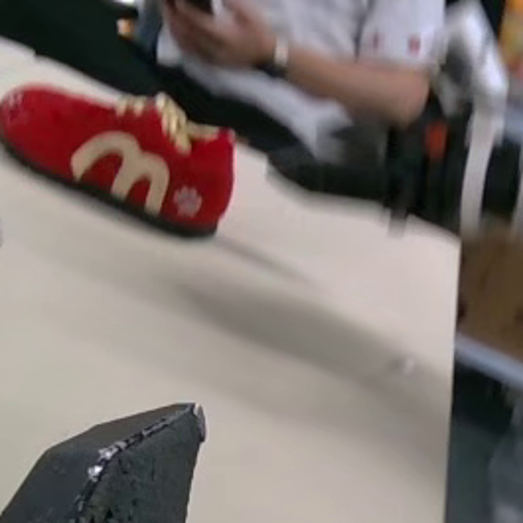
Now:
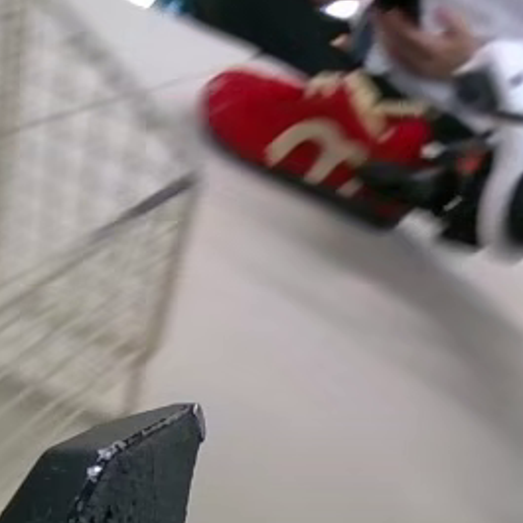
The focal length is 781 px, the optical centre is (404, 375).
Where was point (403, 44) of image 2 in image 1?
[194, 32]
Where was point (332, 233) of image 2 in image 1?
[142, 247]
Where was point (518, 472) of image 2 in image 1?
[350, 468]
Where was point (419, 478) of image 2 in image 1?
[256, 488]
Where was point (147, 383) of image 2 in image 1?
out of view
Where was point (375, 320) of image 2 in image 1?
[196, 334]
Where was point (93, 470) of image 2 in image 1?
on the gripper
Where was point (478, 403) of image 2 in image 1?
[306, 405]
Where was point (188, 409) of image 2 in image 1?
on the gripper
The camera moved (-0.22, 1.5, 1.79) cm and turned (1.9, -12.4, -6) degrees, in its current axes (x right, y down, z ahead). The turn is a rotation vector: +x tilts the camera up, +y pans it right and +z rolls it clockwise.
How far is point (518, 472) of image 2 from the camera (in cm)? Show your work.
In image 1: (350, 468)
Lens distortion: small
With the camera's turn undone = (350, 468) rotated by (-1.9, 12.4, 6) degrees = (509, 498)
Parallax in y = 498 - 472 = 26 px
Pixels from centre = 498 - 375 = 123 px
Depth = (focal length * move down - pixels from centre * move ahead) / parallax = (781 * 1.5 - 123 * 1.79) / 26 = (1171.5 - 220.17) / 26 = 951.33 / 26 = 36.6 cm
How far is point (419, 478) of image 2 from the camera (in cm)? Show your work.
In image 1: (256, 488)
Lens distortion: small
With the camera's turn undone = (256, 488) rotated by (-1.9, 12.4, 6) degrees = (414, 505)
Parallax in y = 505 - 478 = 27 px
Pixels from centre = 505 - 375 = 130 px
Depth = (focal length * move down - pixels from centre * move ahead) / parallax = (781 * 1.5 - 130 * 1.79) / 27 = (1171.5 - 232.7) / 27 = 938.8 / 27 = 34.8 cm
